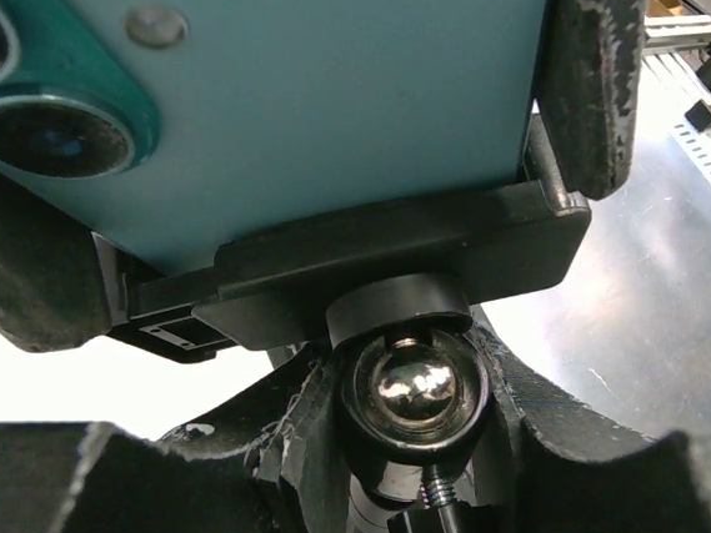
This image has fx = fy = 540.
How much further from the lens than the spot at (441, 29) is the spot at (560, 328)?
=> Around 31.4 centimeters.
what's the real distance the spot at (130, 333) to the spot at (560, 328)
=> Around 33.3 centimeters.
From the spot at (441, 29), how far is the spot at (512, 170)?
=> Around 3.5 centimeters.
How far is the spot at (30, 487) from where the picture was taken?
=> Around 3.4 centimeters.
